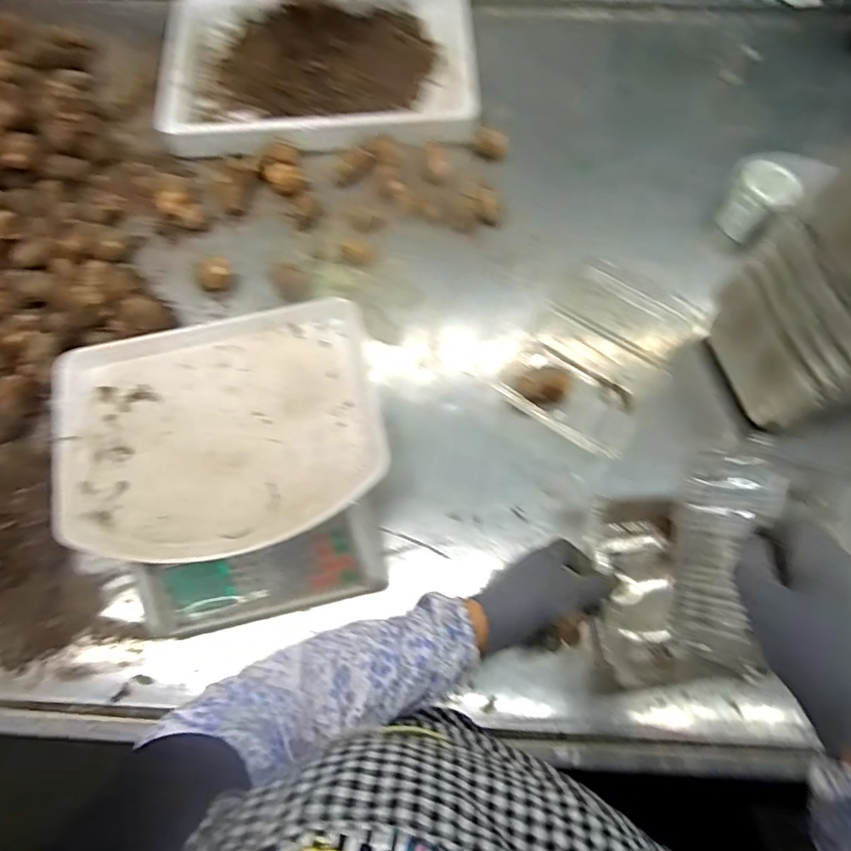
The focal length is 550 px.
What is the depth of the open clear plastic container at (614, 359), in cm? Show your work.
Edge pixels: (651, 278), (547, 428)
True size ≈ 21.7 cm
Apparent size = √((651 − 547)² + (428 − 278)²) = 183 px
Depth = focal length × true size / apparent size = 550 × 21.7 / 183 = 65.2 cm
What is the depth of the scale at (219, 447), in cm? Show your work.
Edge pixels: (52, 466), (390, 466)
True size ≈ 34.4 cm
Apparent size = 390 − 52 = 338 px
Depth = focal length × true size / apparent size = 550 × 34.4 / 338 = 56.0 cm
